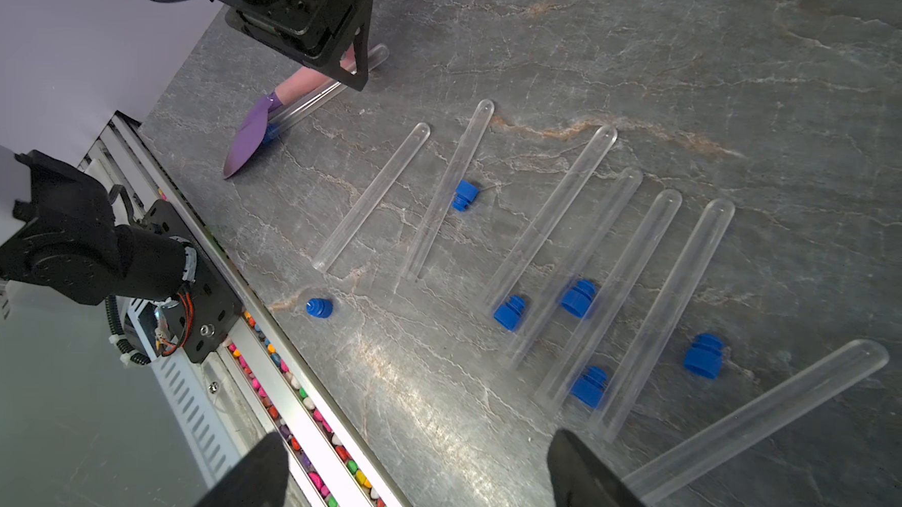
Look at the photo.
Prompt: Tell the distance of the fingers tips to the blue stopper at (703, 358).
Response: Approximately 18.2 cm.

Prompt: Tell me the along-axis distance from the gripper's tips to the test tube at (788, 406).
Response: It's 6.7 cm.

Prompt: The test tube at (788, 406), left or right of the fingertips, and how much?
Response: 19.4 cm right, more or less.

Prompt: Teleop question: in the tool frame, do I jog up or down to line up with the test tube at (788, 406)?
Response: Move the gripper down.

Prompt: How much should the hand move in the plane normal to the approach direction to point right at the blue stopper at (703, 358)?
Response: Shift 15.6 cm right and 4.1 cm down.

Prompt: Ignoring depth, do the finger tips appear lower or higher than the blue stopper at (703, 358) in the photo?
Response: The finger tips are lower in the photo.

